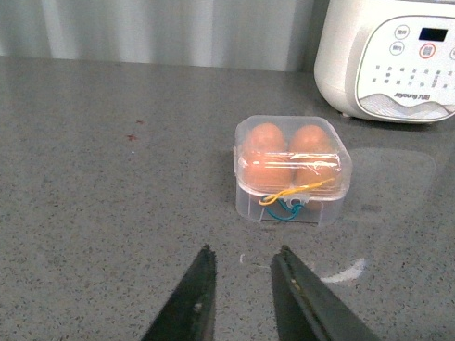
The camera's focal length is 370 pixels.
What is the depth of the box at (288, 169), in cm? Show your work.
True span: about 9.9 cm
Edge pixels: (234, 168), (351, 171)
Span in pixels = sqrt((351 - 234)^2 + (171 - 168)^2) = 117 px
Depth = focal length * true span / span in pixels = 370 * 9.9 / 117 = 31.3 cm
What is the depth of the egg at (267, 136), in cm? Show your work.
True span: about 3.6 cm
Edge pixels: (246, 137), (283, 136)
Span in pixels = sqrt((283 - 246)^2 + (137 - 136)^2) = 37 px
Depth = focal length * true span / span in pixels = 370 * 3.6 / 37 = 36.0 cm
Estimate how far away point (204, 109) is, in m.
0.55
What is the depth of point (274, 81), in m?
0.69
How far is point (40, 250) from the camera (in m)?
0.29
